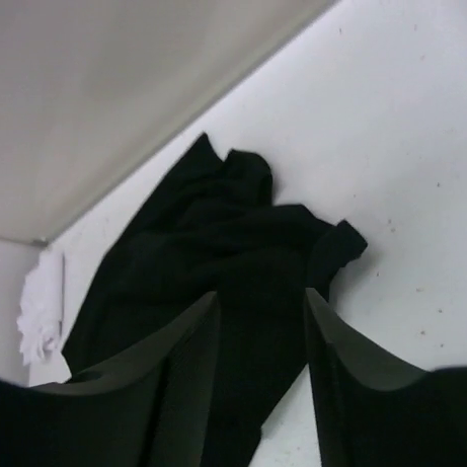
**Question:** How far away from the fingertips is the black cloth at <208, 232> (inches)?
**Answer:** 11.7

